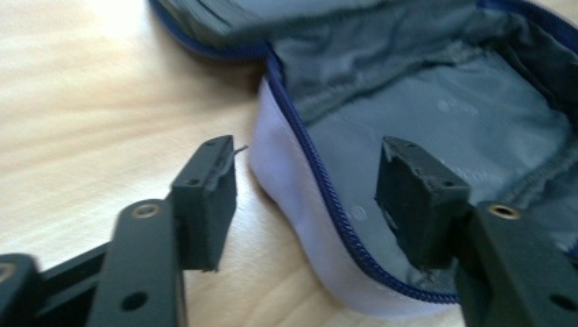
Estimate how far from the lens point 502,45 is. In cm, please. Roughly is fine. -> That's 21 centimeters.
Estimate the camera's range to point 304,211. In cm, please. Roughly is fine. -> That's 11 centimeters.
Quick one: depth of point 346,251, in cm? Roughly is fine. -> I'd estimate 9 centimeters.
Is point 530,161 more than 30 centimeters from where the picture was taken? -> No.
